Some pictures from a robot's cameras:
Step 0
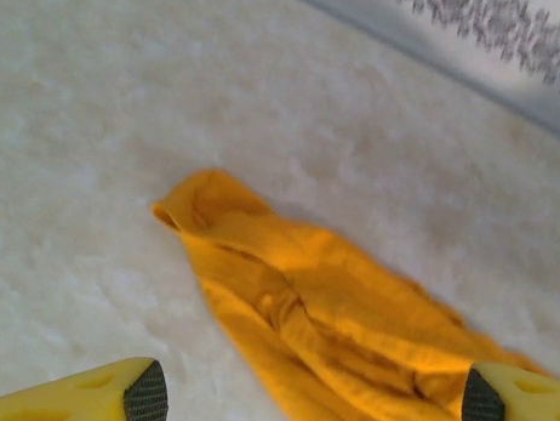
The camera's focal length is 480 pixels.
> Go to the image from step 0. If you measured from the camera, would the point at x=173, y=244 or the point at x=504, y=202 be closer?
point at x=173, y=244
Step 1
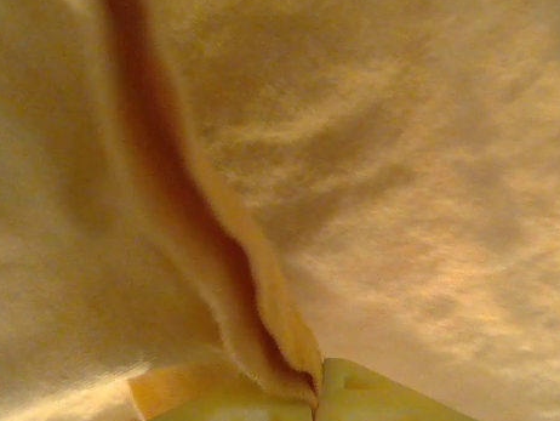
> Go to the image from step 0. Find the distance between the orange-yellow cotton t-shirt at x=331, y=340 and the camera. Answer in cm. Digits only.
35.0
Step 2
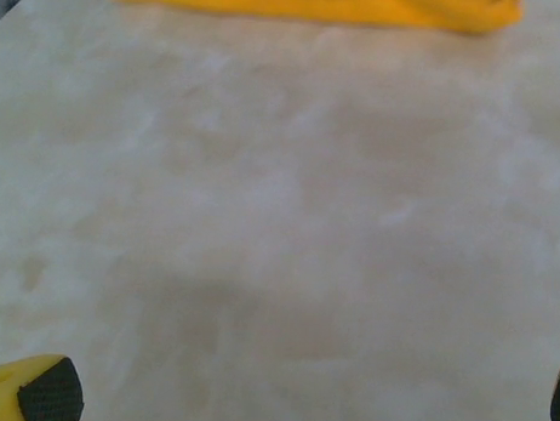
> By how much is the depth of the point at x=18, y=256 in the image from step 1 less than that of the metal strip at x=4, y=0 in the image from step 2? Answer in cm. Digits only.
18.7
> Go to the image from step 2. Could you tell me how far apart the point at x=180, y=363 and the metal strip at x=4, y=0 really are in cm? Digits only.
25.1
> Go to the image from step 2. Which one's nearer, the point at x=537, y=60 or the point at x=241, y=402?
point at x=241, y=402
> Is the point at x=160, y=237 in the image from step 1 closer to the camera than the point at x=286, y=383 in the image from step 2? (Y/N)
Y
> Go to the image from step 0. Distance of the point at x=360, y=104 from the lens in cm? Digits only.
49.8
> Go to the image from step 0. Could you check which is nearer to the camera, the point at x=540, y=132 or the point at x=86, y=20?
point at x=86, y=20
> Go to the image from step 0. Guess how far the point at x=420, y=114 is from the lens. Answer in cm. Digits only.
51.5
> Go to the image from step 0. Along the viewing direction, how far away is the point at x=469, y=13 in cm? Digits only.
51.5
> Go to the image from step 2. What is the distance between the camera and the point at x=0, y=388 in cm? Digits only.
7.9
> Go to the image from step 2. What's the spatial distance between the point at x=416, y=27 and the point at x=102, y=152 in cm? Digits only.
15.8
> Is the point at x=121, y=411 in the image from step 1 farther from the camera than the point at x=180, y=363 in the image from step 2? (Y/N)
N
